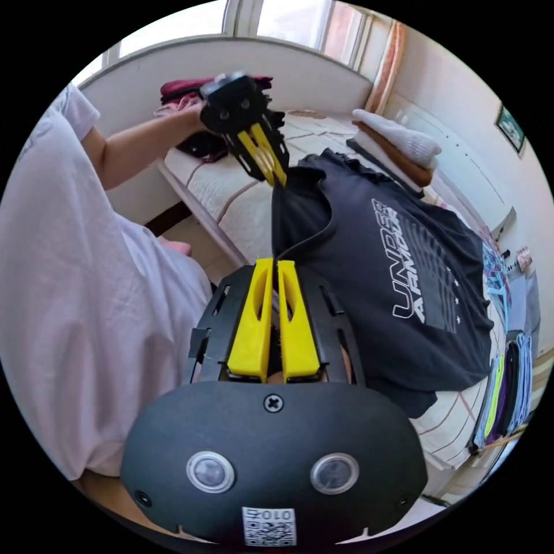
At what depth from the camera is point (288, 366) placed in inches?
2.41

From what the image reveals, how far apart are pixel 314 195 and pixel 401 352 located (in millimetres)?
318

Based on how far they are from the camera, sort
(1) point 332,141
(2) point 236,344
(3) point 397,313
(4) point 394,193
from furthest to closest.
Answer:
(1) point 332,141 > (4) point 394,193 > (3) point 397,313 > (2) point 236,344

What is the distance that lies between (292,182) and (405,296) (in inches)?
11.79

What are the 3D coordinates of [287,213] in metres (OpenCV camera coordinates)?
(0.018, -0.121, 0.273)

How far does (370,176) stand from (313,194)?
25.0 centimetres

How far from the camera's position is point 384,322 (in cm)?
21.3

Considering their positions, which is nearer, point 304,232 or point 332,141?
point 304,232

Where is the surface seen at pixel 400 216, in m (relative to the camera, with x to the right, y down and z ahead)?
(0.304, -0.161, 0.312)

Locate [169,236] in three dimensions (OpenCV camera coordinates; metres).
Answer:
(-0.740, -0.308, 0.939)

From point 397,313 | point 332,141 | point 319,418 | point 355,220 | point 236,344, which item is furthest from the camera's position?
point 332,141

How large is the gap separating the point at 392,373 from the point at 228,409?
25.9 centimetres

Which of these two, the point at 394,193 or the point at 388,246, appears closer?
the point at 388,246

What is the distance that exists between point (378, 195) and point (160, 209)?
1.110 meters

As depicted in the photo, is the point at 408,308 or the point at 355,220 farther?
the point at 355,220

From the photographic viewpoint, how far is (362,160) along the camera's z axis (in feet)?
1.458

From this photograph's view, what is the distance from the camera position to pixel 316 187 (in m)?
0.292

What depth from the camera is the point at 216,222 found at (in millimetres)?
349

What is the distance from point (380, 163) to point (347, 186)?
326 mm

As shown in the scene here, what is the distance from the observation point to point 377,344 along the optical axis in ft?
0.676

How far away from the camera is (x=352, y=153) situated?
0.457 meters

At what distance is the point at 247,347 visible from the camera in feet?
0.221

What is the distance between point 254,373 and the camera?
60 millimetres
